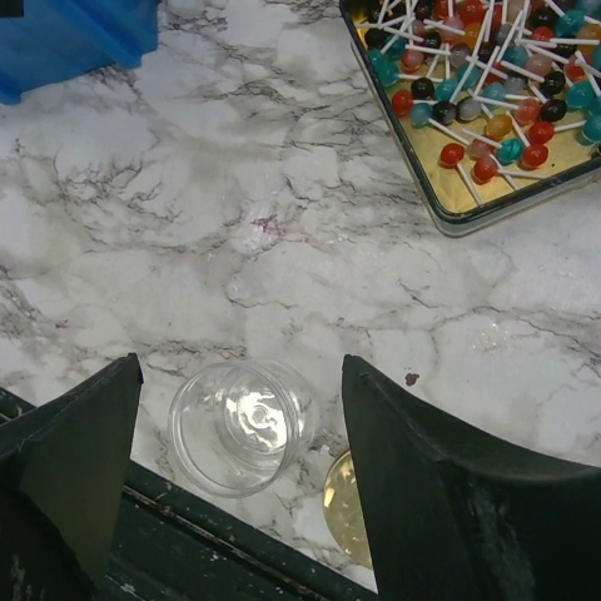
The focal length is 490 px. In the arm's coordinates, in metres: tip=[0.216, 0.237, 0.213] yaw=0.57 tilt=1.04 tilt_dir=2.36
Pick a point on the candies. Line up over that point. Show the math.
Candies: at (503, 88)
Going straight down, the gripper lands at: (356, 367)
Error right in the picture ≈ 0.101 m
Error up in the picture ≈ 0.167 m
Picture right, in the arm's axes = (cos(yaw), sin(yaw)) = (cos(0.57), sin(0.57)) = (0.842, 0.540)
Picture up, in the arm's axes = (-sin(yaw), cos(yaw)) = (-0.540, 0.842)
Move = error right × picture right + error up × picture up = 0.101 × (0.842, 0.540) + 0.167 × (-0.540, 0.842) = (-0.005, 0.195) m
Target = tip + move = (0.216, 0.237) + (-0.005, 0.195) = (0.211, 0.432) m
Length of the move = √((-0.005)² + 0.195²) = 0.195 m
Lined up before moving (within 0.02 m)? 0.195 ≥ 0.02, so no
